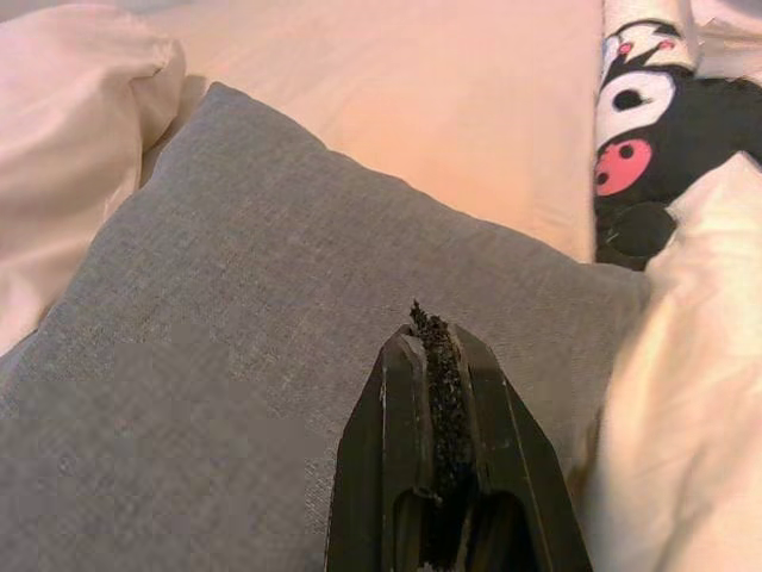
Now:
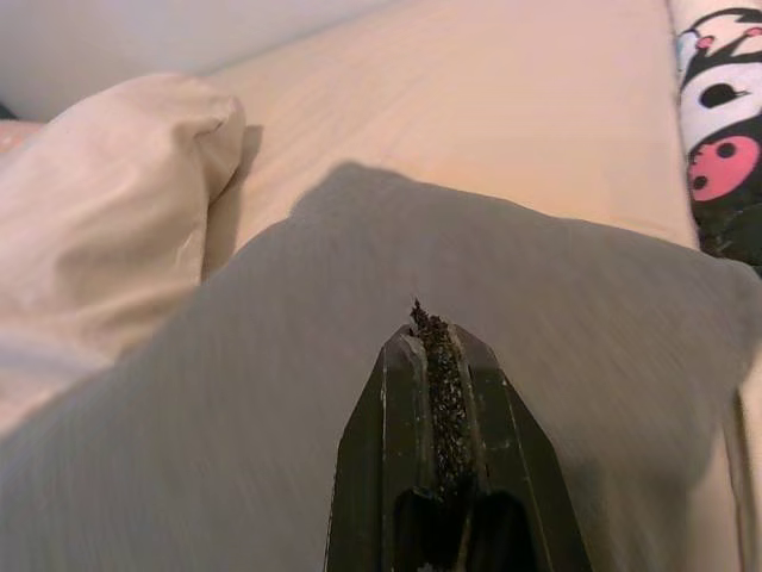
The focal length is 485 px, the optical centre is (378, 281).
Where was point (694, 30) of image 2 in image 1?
[619, 35]
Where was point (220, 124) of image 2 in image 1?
[159, 70]
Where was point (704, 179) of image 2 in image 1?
[606, 176]
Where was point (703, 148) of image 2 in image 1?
[609, 147]
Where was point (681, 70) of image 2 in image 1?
[603, 72]
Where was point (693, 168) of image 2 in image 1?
[599, 164]
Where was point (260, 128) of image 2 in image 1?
[201, 78]
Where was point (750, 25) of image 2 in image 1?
[662, 38]
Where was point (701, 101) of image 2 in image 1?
[614, 104]
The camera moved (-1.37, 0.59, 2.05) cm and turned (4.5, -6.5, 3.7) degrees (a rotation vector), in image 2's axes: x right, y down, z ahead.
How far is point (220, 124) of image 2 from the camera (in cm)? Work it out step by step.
Same point in image 1: (159, 70)
Lens distortion: small
Without the rotation = (159, 70) rotated by (-4.5, 6.5, -3.7) degrees = (217, 134)
Shift in y = 134 - 124 = 10 px
Pixels from centre = 134 - 281 = -147 px
Depth = (focal length * move down - pixels from centre * move ahead) / shift = (485 * 0.59 - (-147) * 2.05) / 10 = (286.15 - (-301.35)) / 10 = 587.5 / 10 = 58.8 cm
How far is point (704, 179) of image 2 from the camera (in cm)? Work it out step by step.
Same point in image 1: (606, 176)
Lens distortion: small
Without the rotation = (606, 176) rotated by (-4.5, 6.5, -3.7) degrees = (666, 193)
Shift in x = 666 - 704 = -38 px
Pixels from centre = 666 - 378 = 288 px
Depth = (focal length * move right - pixels from centre * move ahead) / shift = (485 * (-1.37) - 288 * 2.05) / (-38) = (-664.45 - 590.4) / (-38) = -1254.85 / (-38) = 33.0 cm
